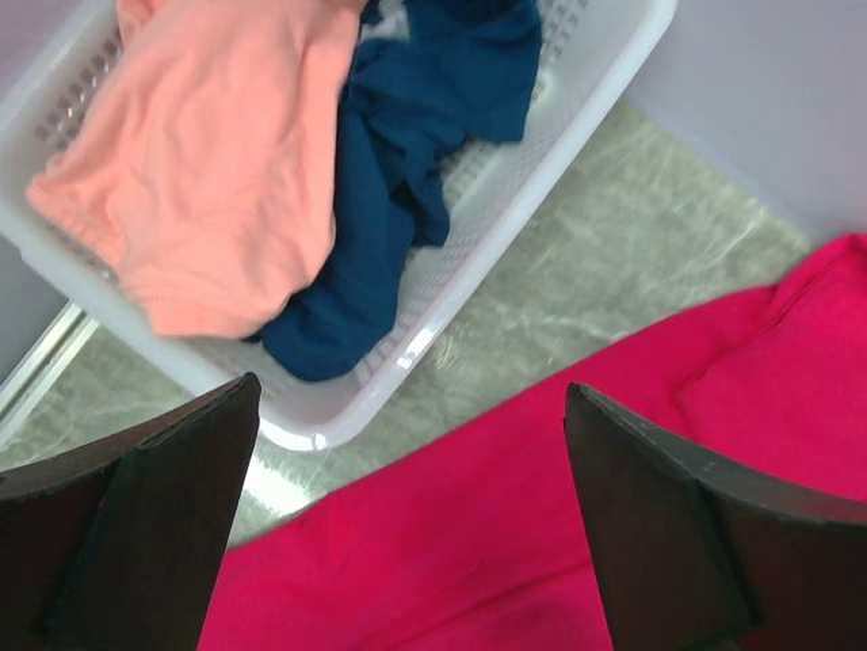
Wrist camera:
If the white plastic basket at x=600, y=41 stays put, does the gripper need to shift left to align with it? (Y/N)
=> N
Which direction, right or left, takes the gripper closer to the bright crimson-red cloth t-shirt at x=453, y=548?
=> right
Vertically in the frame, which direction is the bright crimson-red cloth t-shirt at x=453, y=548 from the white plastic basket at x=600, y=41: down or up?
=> down
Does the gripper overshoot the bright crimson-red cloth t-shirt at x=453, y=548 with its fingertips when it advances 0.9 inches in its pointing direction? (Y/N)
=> N
